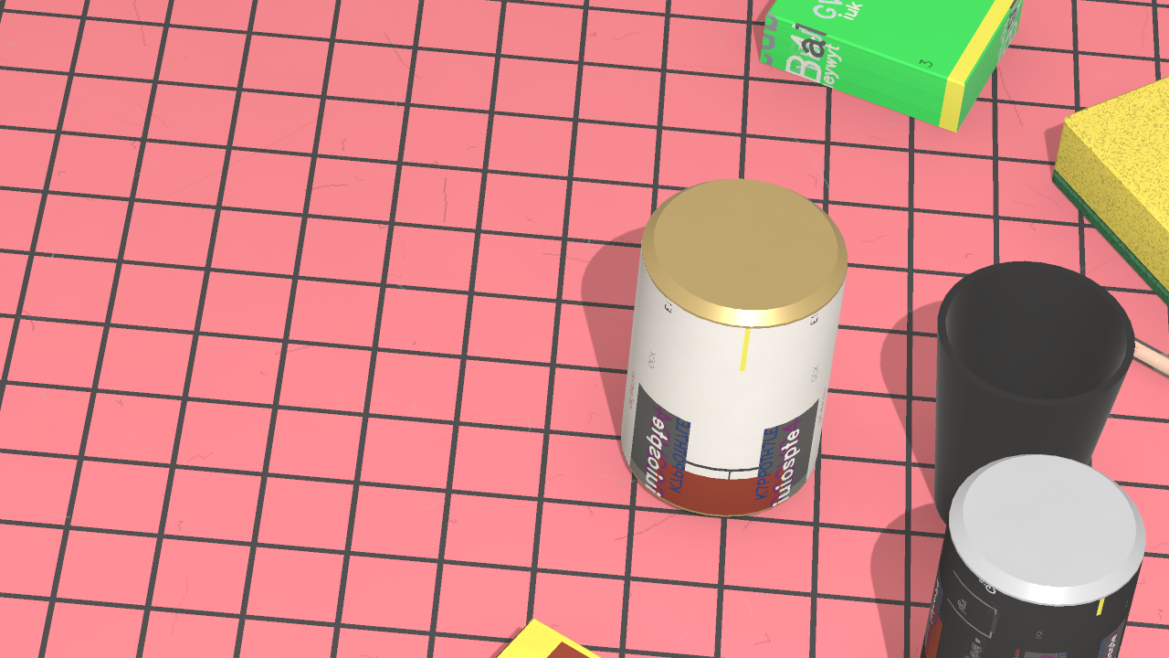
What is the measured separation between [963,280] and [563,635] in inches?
7.70

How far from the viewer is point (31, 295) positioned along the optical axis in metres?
1.561

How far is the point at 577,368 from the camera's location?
155.4cm

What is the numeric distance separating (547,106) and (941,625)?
0.362 m

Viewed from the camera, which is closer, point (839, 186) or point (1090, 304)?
point (1090, 304)

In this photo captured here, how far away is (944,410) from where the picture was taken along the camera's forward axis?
1468 mm

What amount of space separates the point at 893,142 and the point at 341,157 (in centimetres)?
22.4

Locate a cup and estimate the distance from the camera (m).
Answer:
[1026,355], 1.504 m

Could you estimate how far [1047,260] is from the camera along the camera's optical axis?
1.611m

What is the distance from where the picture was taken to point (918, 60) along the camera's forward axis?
5.399ft

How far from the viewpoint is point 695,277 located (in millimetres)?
1437

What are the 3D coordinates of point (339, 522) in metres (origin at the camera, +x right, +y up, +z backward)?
(-0.090, -0.071, -1.493)

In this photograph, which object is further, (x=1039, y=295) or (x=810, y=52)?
(x=810, y=52)

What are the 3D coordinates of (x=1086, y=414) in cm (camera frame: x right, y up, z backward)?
(17.8, -3.0, -144.3)

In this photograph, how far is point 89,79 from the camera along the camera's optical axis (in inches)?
64.81

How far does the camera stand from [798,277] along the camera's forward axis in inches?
56.72

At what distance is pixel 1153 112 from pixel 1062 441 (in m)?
0.219

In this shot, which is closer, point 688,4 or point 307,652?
point 307,652
